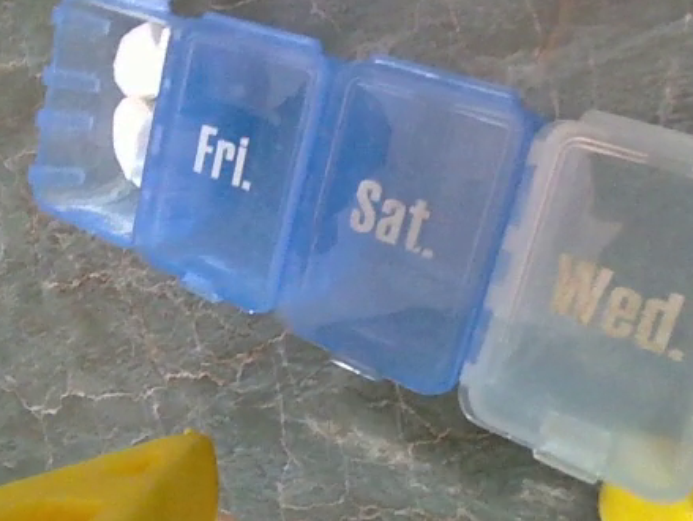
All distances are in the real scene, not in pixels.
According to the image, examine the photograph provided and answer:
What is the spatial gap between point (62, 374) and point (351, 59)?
0.103m

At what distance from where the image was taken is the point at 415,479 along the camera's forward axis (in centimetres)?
10.8

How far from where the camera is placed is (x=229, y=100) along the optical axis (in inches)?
3.71

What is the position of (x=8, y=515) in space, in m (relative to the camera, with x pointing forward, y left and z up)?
(0.074, 0.037, -0.028)

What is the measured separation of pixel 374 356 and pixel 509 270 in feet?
0.075

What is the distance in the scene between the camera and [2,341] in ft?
0.535

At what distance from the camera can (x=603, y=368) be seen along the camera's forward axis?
7.2 cm

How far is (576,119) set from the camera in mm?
87

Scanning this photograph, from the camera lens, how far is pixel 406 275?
3.29 inches

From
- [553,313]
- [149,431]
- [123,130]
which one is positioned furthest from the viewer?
[149,431]

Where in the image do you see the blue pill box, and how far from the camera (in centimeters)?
[408,239], 8.3 centimeters

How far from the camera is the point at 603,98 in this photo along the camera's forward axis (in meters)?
0.084

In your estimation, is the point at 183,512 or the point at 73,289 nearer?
the point at 183,512

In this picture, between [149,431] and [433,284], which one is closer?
[433,284]

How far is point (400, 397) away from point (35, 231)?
9.7 cm

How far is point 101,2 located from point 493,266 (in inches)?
3.25

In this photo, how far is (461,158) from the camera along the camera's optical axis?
80 millimetres

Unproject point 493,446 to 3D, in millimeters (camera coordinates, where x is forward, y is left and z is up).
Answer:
(100, -24, -30)
